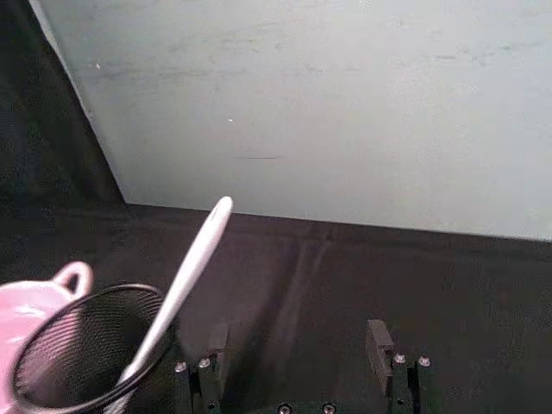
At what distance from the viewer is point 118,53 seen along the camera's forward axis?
76.2 centimetres

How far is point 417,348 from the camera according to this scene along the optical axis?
0.897ft

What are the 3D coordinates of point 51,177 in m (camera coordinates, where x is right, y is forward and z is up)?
(-0.588, 0.883, 0.079)

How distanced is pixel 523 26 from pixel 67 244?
0.74 meters

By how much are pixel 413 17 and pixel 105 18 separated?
2.054 ft

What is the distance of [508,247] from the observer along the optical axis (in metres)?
0.34

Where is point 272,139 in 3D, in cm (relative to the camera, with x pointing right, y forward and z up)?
(-0.6, 74.4, 14.9)

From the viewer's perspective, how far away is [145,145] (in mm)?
880

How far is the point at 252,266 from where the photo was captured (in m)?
0.39

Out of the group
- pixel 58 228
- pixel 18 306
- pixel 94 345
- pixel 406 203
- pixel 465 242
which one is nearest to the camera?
pixel 94 345

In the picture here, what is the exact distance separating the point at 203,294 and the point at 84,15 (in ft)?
2.37

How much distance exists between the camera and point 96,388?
22.5 cm

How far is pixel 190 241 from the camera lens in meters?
0.45

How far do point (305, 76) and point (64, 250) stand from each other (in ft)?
1.65

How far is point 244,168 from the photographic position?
81.4 cm

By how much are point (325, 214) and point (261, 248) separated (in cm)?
42.0

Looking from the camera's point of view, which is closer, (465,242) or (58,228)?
(465,242)

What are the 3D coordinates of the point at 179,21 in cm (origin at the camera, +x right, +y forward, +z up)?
(-19.2, 67.5, 37.3)

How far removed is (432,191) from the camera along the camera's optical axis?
2.249 feet

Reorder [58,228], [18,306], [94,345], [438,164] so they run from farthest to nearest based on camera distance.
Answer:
[438,164] → [58,228] → [18,306] → [94,345]

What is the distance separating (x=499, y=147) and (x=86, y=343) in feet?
2.21

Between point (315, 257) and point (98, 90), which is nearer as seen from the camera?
point (315, 257)

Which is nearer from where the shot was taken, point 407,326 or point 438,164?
point 407,326
